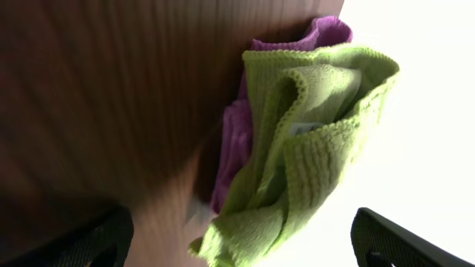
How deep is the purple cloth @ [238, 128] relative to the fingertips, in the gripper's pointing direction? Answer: 4.3 centimetres
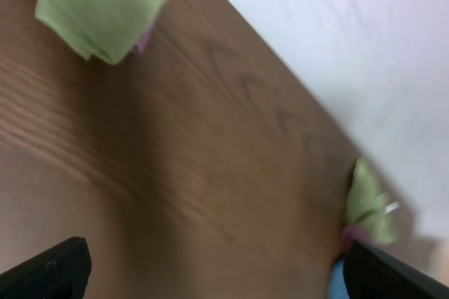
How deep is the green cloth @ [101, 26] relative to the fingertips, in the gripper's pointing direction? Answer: 24.2 centimetres
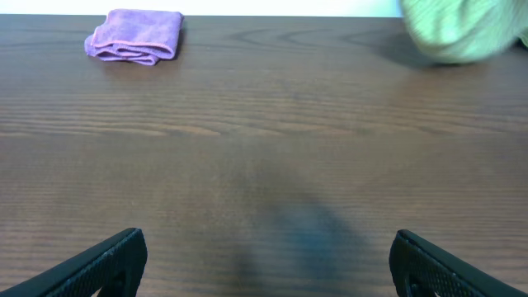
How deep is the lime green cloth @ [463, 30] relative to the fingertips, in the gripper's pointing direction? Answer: 31.3 centimetres
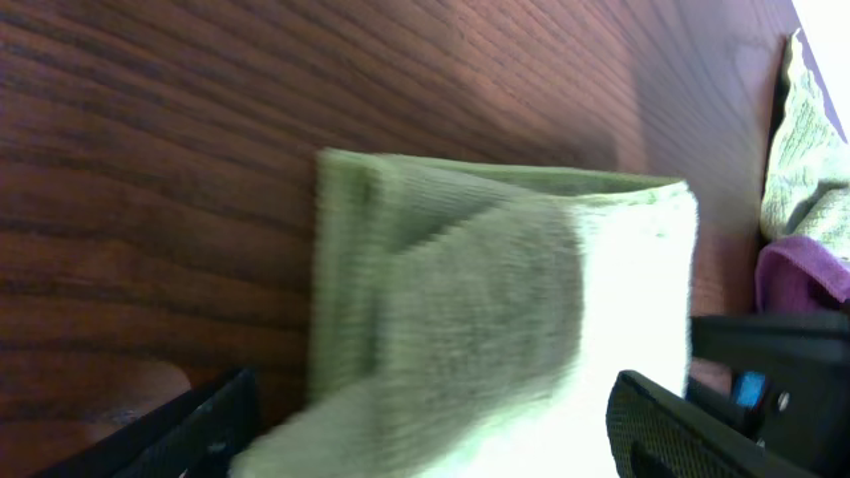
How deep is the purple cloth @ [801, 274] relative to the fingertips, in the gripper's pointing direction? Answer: 22.0 centimetres
